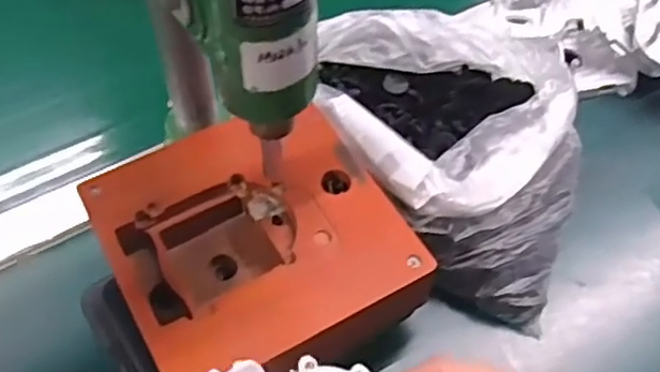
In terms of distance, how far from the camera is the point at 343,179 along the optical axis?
1.321 feet

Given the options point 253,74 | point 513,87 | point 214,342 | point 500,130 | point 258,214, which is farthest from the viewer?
point 513,87

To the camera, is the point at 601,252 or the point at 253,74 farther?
the point at 601,252

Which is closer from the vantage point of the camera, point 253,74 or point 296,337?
point 253,74

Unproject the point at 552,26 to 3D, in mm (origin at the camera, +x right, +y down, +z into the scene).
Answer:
(174, -125, 536)

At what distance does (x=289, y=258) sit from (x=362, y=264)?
4.0cm

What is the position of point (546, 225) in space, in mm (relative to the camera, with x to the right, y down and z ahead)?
(136, 25, 426)

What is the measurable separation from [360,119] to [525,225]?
12.2 centimetres

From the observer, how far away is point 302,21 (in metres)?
0.264

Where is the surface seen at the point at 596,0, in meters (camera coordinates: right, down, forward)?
(0.213, -0.148, 0.549)

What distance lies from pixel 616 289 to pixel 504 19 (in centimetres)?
22.3

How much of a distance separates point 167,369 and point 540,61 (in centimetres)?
33.5

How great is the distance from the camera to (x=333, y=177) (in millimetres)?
404

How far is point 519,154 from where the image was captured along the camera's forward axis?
43.7 centimetres

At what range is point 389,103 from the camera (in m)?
0.490

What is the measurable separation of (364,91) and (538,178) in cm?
13.6

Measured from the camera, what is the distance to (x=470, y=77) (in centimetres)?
49.9

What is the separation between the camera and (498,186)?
426mm

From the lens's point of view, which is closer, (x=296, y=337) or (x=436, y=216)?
(x=296, y=337)

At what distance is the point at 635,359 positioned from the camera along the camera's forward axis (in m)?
0.405

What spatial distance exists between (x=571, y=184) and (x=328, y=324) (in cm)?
19.7

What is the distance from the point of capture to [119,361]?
38.9 centimetres

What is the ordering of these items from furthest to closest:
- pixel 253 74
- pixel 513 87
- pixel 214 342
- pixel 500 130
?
pixel 513 87
pixel 500 130
pixel 214 342
pixel 253 74
